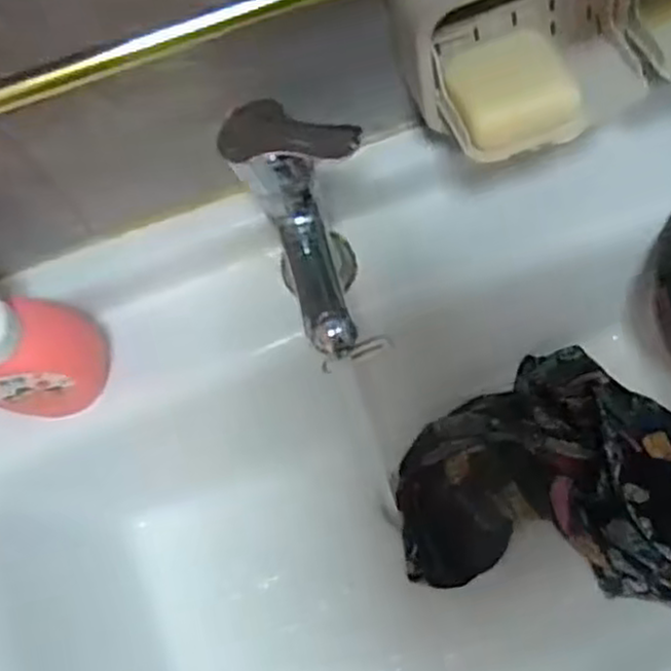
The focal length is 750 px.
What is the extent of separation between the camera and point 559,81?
439mm

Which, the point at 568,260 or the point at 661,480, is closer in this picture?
the point at 661,480

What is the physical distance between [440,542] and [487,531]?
43 mm

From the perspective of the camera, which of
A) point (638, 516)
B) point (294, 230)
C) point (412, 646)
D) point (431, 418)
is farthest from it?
point (431, 418)

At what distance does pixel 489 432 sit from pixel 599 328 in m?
0.137

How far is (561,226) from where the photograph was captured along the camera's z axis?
0.646 meters

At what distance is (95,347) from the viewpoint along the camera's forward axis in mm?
573

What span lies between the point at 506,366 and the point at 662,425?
0.484 ft

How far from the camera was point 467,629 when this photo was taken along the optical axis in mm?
604

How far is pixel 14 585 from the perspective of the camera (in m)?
0.590

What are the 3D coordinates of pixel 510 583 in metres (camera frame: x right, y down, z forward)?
(0.150, 0.213, 0.609)

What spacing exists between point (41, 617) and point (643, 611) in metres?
0.475

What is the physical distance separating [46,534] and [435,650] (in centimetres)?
32.4

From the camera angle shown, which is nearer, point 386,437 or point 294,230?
point 294,230

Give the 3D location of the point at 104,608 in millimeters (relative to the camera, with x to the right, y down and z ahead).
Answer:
(-184, 223, 616)

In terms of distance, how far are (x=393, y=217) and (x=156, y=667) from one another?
412 mm

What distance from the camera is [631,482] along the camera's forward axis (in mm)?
574

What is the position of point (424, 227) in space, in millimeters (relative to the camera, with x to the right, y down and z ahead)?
(76, -85, 625)

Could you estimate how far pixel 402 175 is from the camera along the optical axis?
59.1cm

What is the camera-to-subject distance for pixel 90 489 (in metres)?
0.626

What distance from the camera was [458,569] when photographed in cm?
62.6

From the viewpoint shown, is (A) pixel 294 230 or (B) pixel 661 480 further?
(B) pixel 661 480

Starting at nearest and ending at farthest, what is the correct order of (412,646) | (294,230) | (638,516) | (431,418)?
(294,230) < (638,516) < (412,646) < (431,418)
